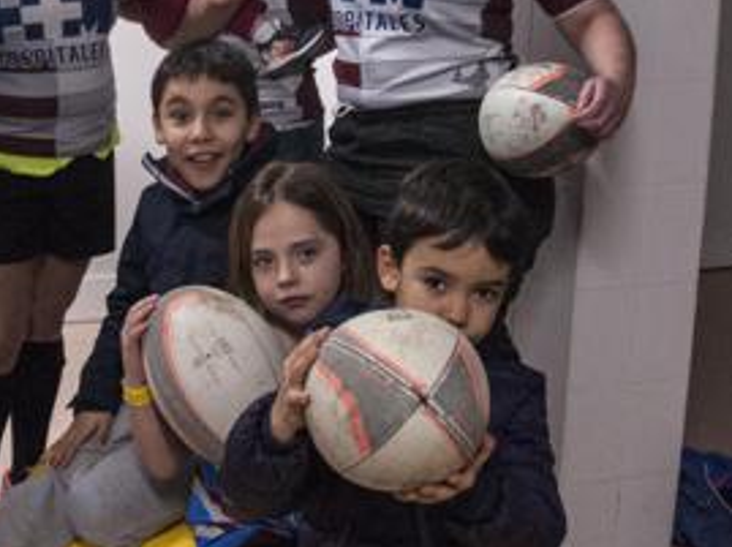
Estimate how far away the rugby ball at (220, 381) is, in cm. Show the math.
Opposite edges: (251, 305), (162, 420)
Real size ≈ 19.4 cm
Size in the image = √((251 - 162)² + (420 - 305)²) = 145 px
Focal length ≈ 1390 px
Distance = focal length · real size / size in the image = 1390 · 19.4 / 145 = 186.0 cm
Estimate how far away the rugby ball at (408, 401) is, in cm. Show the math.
Opposite edges: (394, 307), (395, 495)
Real size ≈ 21.2 cm
Size in the image = √((395 - 394)² + (495 - 307)²) = 188 px
Distance = focal length · real size / size in the image = 1390 · 21.2 / 188 = 156.7 cm
